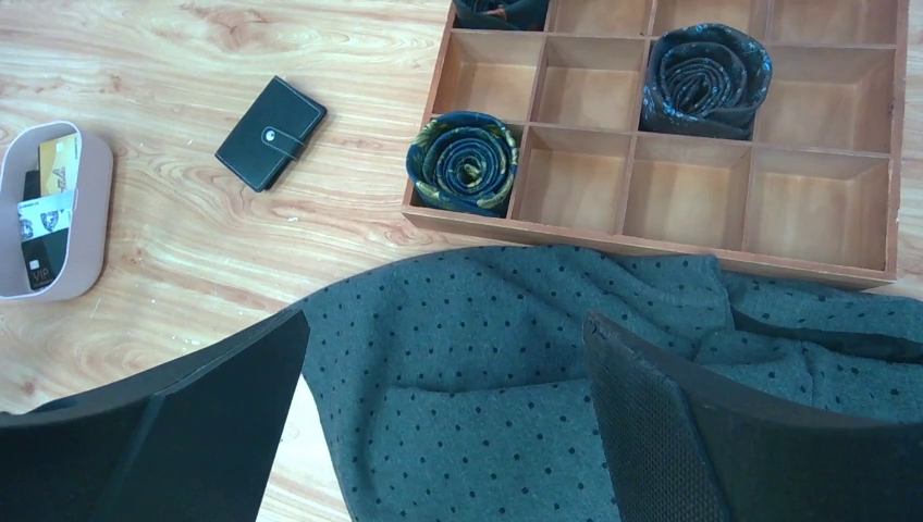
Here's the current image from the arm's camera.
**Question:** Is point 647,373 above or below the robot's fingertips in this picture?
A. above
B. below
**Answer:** B. below

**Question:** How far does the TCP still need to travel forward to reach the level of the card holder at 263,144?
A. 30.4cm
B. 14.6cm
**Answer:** A. 30.4cm

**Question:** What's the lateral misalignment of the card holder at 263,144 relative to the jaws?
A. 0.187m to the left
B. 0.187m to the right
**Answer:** A. 0.187m to the left

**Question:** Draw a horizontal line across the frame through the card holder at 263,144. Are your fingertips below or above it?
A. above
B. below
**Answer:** B. below

